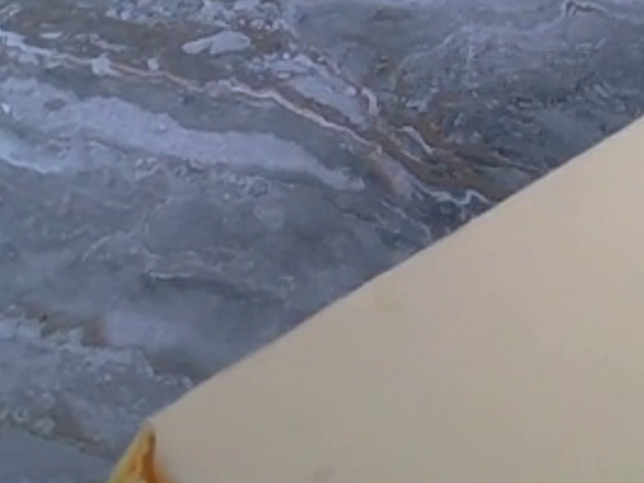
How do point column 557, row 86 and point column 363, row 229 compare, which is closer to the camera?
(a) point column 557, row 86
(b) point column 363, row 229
(b)
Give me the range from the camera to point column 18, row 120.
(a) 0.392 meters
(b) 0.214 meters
(b)
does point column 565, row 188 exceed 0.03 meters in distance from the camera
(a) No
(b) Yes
(b)
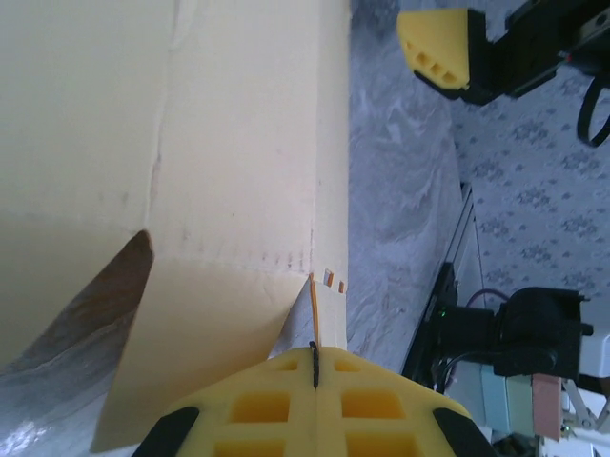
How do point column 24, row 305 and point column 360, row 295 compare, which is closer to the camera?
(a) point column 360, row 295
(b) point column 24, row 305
(b)
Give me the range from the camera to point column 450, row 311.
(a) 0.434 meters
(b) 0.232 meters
(a)
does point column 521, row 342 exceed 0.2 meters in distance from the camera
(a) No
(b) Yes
(b)
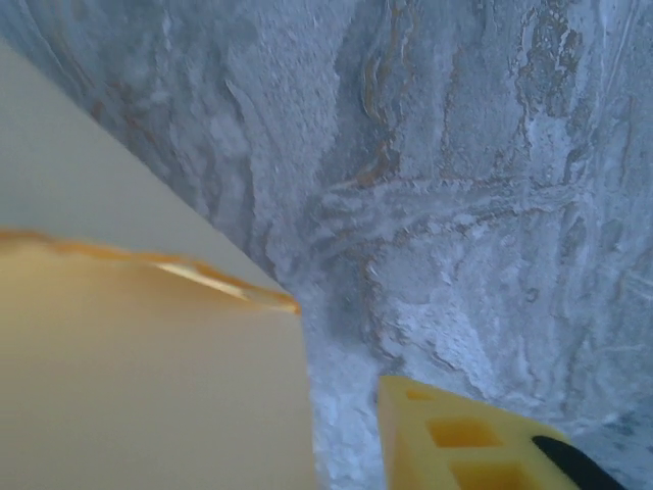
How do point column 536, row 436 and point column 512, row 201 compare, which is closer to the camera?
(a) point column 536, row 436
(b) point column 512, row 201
(a)
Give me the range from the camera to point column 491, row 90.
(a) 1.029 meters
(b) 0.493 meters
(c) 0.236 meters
(c)
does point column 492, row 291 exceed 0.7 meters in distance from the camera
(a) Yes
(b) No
(b)
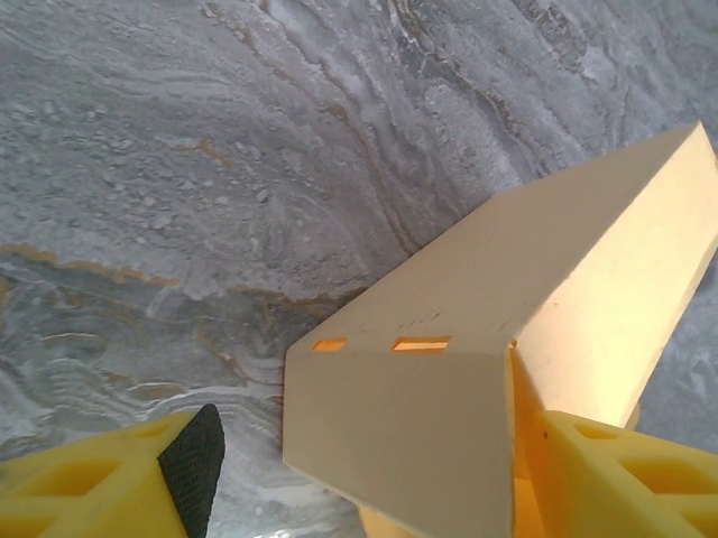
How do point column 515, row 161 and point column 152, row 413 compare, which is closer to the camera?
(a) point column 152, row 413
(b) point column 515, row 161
(a)
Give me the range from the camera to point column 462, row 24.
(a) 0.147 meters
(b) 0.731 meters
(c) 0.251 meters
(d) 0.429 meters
(c)
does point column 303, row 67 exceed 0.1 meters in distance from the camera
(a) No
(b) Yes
(b)
